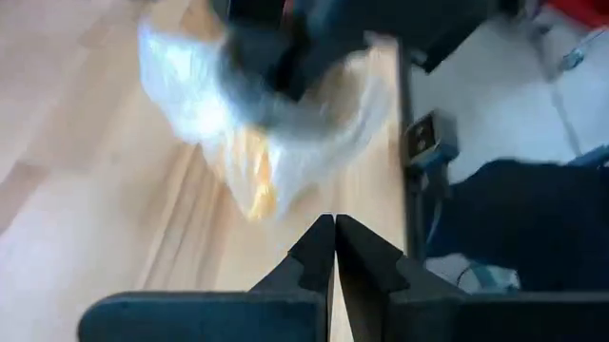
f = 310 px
[request] Pick the nearer of point (68, 69) and point (147, 300).
[reply] point (147, 300)
[request] Pick the nearer of point (49, 46) and point (38, 209).
[reply] point (38, 209)
[request] Pick the nearer of point (338, 180) and point (248, 219).
[reply] point (248, 219)
[request] Measure point (68, 69) to point (147, 300), straight line. (in m) Digits only.
[reply] 0.281
